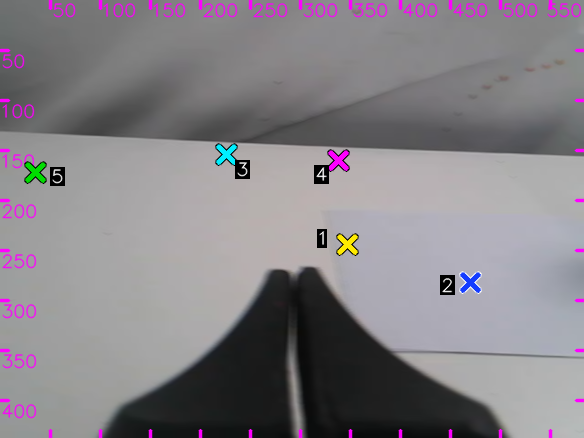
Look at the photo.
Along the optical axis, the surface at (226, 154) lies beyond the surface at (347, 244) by 17 cm.
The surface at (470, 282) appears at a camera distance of 44 cm.
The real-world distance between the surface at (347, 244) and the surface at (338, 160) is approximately 21 cm.
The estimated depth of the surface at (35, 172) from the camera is 58 cm.
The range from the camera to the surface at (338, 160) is 67 cm.
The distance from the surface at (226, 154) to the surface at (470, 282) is 38 cm.
